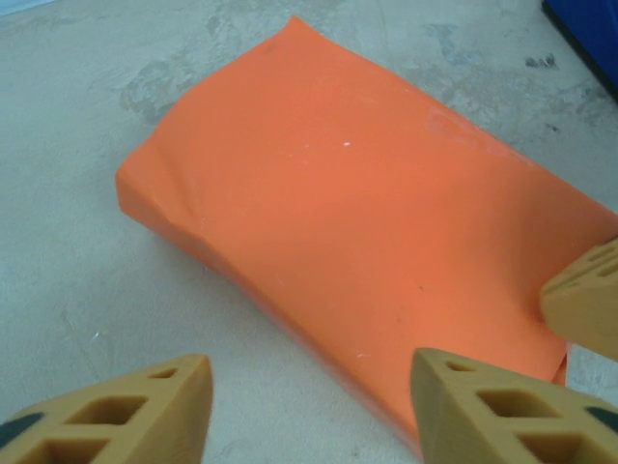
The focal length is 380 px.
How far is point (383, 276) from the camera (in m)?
0.170
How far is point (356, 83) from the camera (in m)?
0.215
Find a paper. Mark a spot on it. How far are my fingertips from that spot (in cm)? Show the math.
Where the fingertips would meet: pixel (308, 367), depth ≈ 9.4 cm
Paper: pixel (367, 222), depth ≈ 18.0 cm
Forward = object depth − fingertip depth = 18.0 − 9.4 = 8.6 cm
Right of the fingertips ≈ 2.9 cm
Down from the fingertips ≈ -3.7 cm
Straight-line distance = √(forward² + right² + down²) = √(8.6² + 2.9² + (-3.7)²) = 9.8 cm
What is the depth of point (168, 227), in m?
0.192
